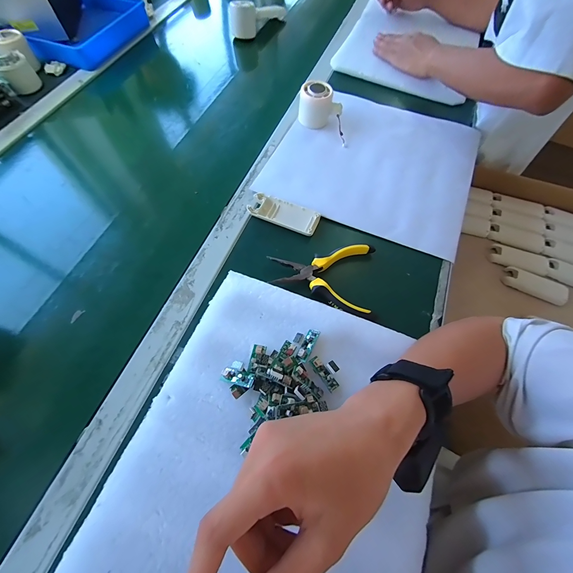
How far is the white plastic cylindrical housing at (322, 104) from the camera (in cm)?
49.3
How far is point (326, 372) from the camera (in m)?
0.291
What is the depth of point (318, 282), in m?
0.354
